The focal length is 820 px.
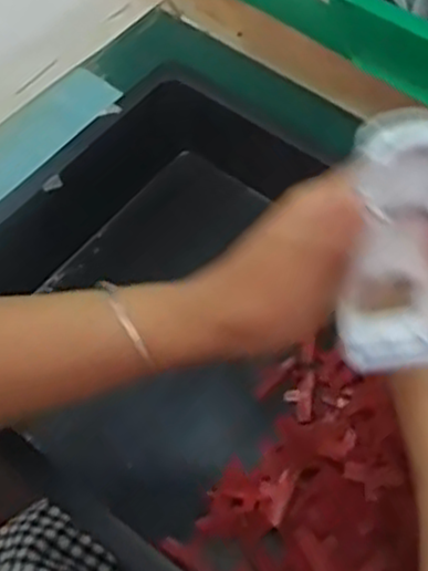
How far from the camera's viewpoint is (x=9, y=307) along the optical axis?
0.470m

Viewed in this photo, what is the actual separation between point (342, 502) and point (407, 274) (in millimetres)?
198

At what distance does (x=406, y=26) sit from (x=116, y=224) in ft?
0.893

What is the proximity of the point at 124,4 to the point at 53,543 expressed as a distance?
51.9 cm

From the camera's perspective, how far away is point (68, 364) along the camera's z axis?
463 millimetres

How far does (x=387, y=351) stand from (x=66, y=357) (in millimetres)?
173

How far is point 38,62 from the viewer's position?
82.0 cm

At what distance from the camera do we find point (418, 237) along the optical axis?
1.297ft

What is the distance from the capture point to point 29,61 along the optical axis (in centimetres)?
82.2

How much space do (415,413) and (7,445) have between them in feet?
1.818

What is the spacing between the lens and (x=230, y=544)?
0.554 meters

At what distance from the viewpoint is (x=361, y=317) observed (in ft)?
1.370

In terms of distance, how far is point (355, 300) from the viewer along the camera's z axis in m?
0.425

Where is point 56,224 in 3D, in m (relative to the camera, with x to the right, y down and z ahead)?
(-0.118, -0.048, 0.644)

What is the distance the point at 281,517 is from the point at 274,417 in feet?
0.240

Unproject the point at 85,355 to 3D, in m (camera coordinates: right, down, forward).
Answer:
(-0.068, 0.037, 0.461)

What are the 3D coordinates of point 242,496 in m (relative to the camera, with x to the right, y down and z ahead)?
(0.021, 0.141, 0.569)

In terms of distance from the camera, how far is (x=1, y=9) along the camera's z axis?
866 mm
